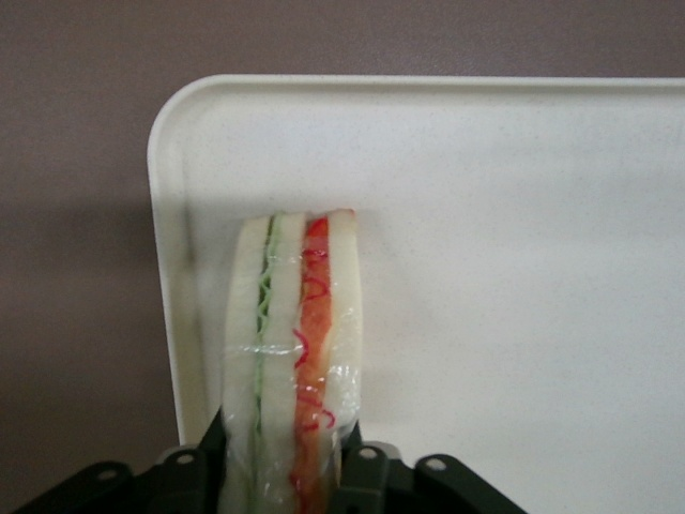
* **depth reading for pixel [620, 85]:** 182 mm.
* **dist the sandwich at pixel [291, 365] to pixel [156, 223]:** 92 mm.
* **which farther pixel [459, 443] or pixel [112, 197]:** Pixel [459, 443].
